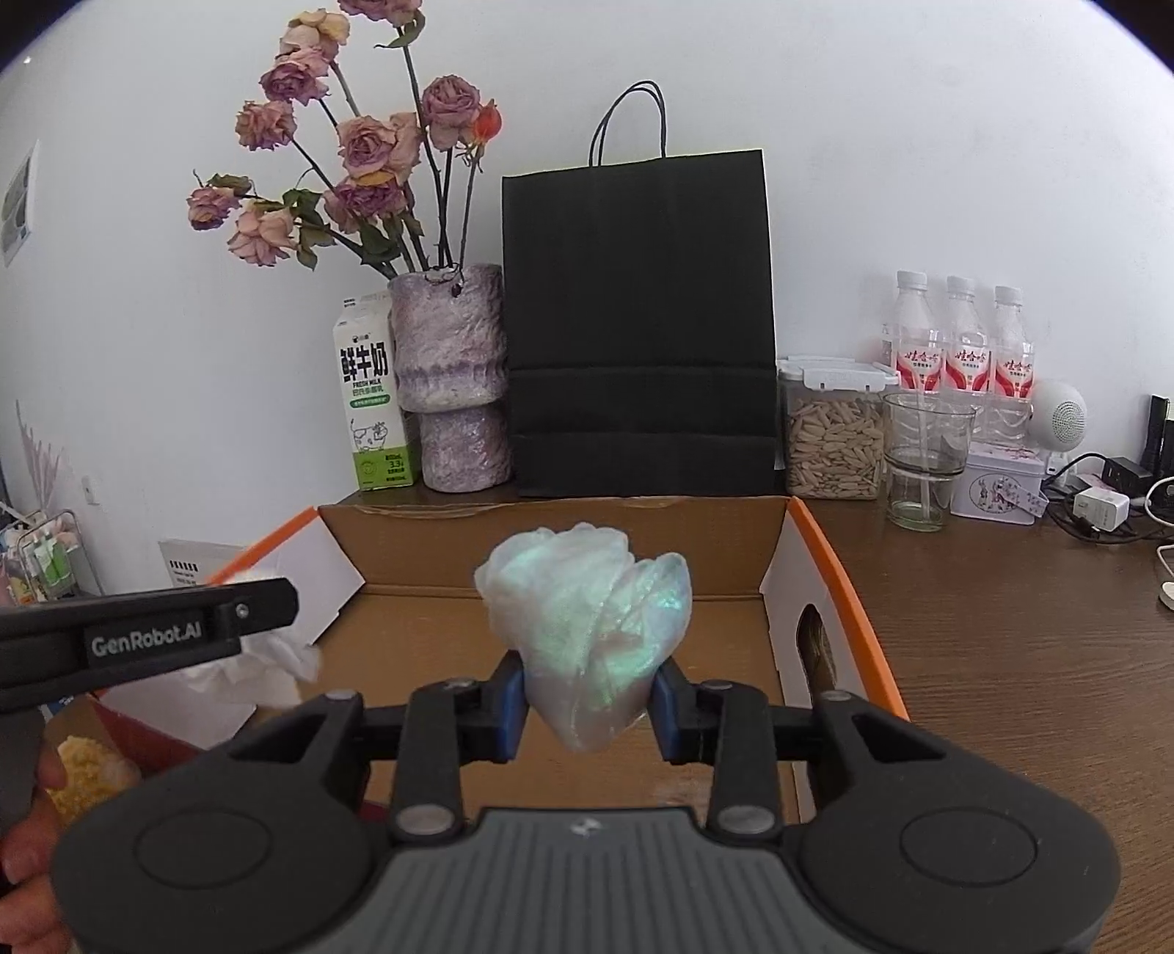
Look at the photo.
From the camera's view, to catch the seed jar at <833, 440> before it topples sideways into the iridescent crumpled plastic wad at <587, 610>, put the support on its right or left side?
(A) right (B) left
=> (B) left
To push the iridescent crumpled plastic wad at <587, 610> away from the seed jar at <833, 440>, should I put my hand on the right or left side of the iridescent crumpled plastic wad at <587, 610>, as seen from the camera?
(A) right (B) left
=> (A) right
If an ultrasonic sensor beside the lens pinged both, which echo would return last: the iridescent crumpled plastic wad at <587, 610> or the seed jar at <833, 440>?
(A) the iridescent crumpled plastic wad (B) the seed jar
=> (B) the seed jar
